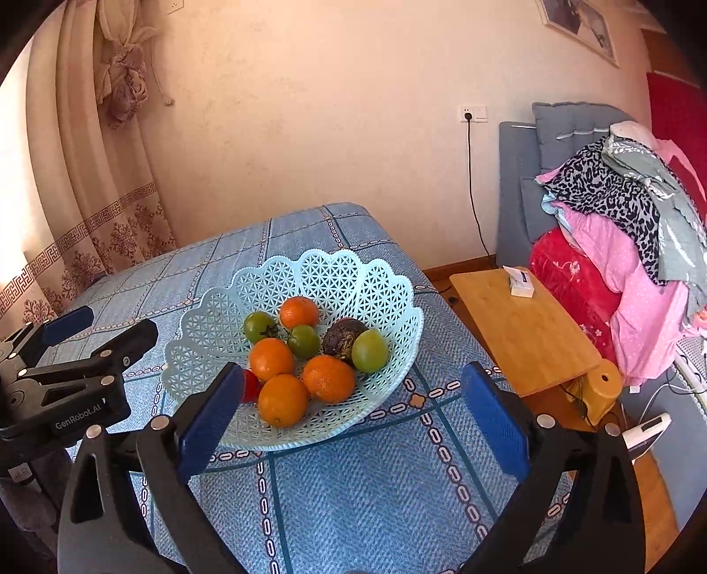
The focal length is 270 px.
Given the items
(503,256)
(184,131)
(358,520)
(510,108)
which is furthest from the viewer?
(503,256)

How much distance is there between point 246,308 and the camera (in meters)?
0.279

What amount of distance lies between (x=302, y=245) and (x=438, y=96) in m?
1.123

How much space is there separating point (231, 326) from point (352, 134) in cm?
108.0

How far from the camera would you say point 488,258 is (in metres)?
1.529

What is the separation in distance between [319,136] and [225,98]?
46.6 centimetres

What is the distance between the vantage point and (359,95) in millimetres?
960

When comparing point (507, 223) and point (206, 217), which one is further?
point (507, 223)

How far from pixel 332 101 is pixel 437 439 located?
48.04 inches

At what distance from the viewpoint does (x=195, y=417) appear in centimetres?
6.8

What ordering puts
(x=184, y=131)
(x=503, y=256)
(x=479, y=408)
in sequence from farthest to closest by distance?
(x=503, y=256) > (x=184, y=131) > (x=479, y=408)

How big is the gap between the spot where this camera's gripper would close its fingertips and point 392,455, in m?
0.084

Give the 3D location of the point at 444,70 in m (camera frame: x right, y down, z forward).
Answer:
(0.443, -1.037, 0.914)

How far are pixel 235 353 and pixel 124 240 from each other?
0.882 m

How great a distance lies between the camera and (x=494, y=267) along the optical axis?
154.5 cm

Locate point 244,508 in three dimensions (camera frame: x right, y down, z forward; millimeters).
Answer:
(-73, 151, 131)

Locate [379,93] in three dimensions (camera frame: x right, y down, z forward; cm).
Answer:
(12.9, -86.5, 96.5)

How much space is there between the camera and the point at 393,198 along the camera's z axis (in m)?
1.247

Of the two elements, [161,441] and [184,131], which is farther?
[184,131]

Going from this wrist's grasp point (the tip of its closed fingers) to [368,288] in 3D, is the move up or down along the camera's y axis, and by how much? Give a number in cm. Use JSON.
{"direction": "up", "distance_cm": 3.7}

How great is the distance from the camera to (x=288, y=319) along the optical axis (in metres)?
0.247

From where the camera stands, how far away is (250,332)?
242 mm

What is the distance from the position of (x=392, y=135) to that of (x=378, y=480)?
126.1cm

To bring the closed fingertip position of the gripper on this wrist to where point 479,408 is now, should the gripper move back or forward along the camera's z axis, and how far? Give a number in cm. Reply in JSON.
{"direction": "back", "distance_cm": 4.2}

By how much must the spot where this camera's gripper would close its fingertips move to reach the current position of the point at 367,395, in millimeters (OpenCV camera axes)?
(11, 38, 51)

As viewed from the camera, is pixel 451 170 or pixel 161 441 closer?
pixel 161 441

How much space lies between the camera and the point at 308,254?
0.957 feet
